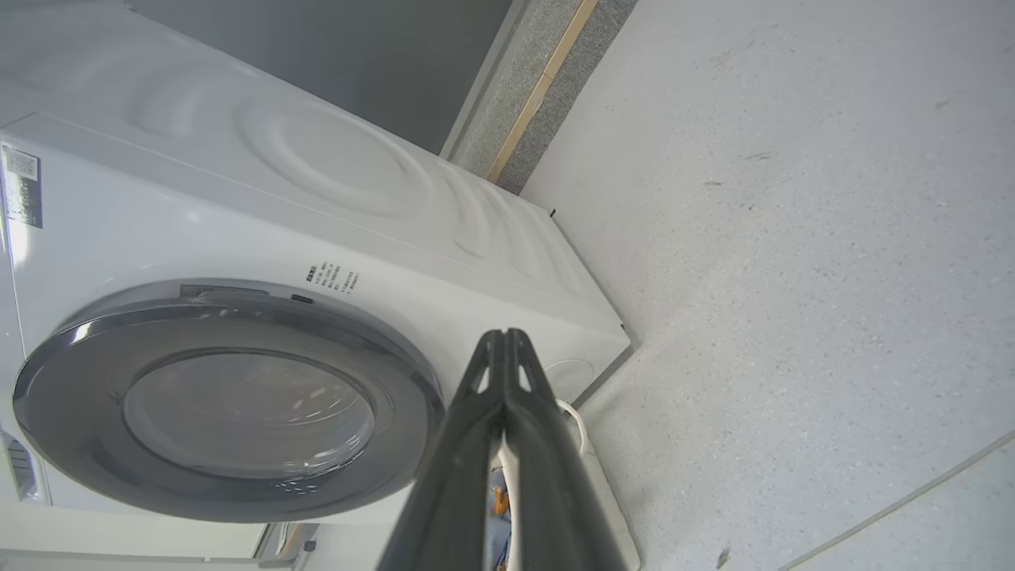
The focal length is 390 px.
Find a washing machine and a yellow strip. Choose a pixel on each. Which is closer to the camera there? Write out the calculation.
Washing machine: at (262, 276), depth ≈ 39.6 cm
Yellow strip: at (580, 21), depth ≈ 90.0 cm
Depths: 39.6 < 90.0
Answer: washing machine
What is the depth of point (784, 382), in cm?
43.6
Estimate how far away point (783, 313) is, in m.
0.46
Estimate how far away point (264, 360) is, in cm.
46.5
